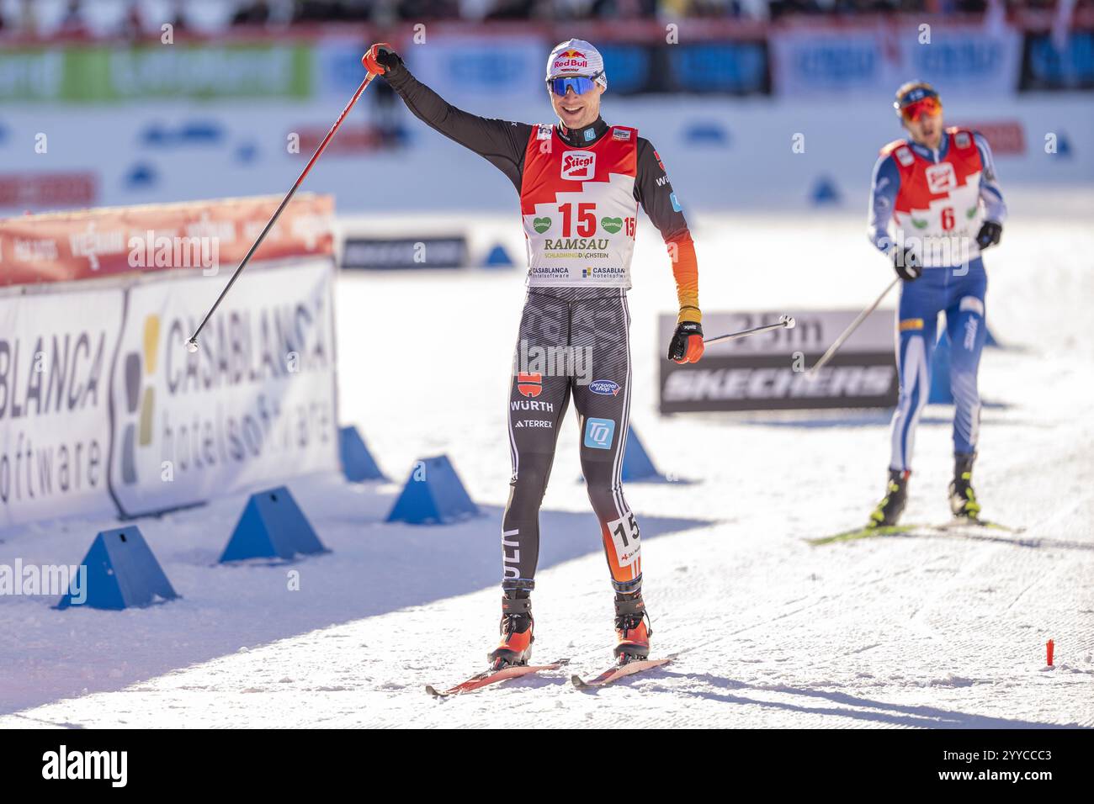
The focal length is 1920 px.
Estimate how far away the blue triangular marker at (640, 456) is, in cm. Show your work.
Edge pixels: (629, 425), (664, 480)
Real size across the line of sight ≈ 38.5 cm
Apparent size = √((664 − 629)² + (480 − 425)²) = 65 px
Distance from the camera = focal length × real size / apparent size = 1920 × 38.5 / 65 = 1137.2 cm
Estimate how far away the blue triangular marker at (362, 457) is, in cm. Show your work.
Edge pixels: (341, 426), (375, 482)
Real size across the line of sight ≈ 39.0 cm
Apparent size = √((375 − 341)² + (482 − 426)²) = 66 px
Distance from the camera = focal length × real size / apparent size = 1920 × 39.0 / 66 = 1134.5 cm
